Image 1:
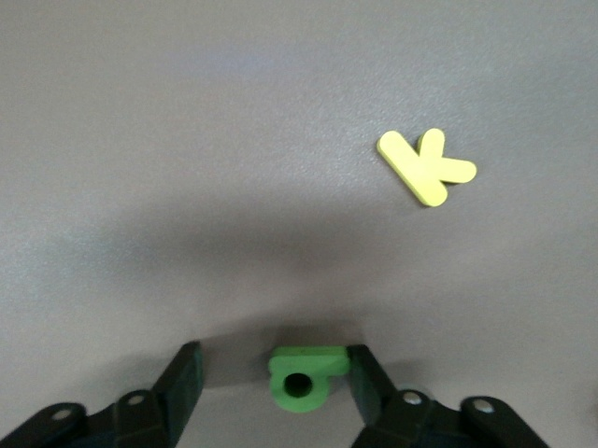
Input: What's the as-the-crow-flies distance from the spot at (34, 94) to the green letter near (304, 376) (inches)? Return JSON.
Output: {"answer_in": 6.2}
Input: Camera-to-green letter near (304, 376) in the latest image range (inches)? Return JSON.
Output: {"answer_in": 5.8}
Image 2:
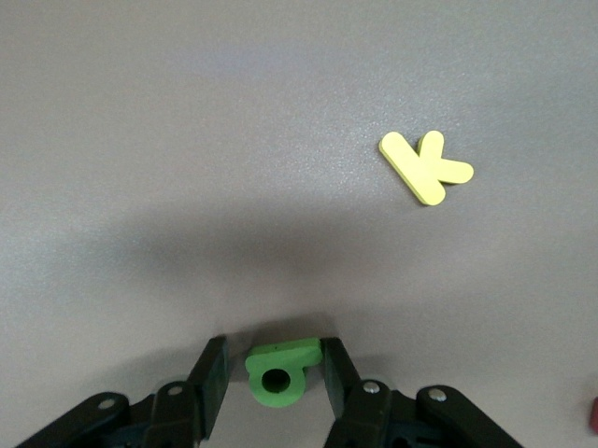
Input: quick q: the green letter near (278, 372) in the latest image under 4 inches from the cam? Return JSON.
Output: {"answer": false}
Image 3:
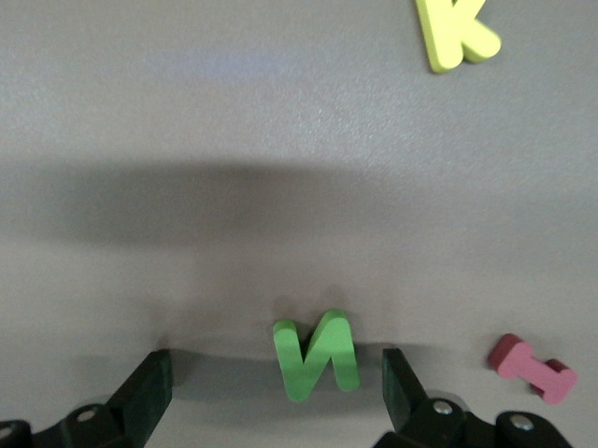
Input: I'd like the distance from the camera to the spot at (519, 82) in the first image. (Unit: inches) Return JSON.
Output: {"answer_in": 5.3}
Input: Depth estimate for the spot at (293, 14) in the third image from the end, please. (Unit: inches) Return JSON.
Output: {"answer_in": 5.3}
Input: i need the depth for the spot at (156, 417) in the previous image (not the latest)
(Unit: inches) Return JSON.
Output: {"answer_in": 3.9}
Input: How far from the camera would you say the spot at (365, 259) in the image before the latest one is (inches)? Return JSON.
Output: {"answer_in": 5.8}
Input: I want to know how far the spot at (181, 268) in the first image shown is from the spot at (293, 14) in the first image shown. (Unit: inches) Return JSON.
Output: {"answer_in": 4.3}
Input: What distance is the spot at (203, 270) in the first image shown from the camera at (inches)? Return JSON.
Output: {"answer_in": 5.7}
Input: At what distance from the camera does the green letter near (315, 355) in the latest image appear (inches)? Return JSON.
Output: {"answer_in": 5.4}
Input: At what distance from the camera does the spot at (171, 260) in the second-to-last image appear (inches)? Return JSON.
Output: {"answer_in": 6.0}
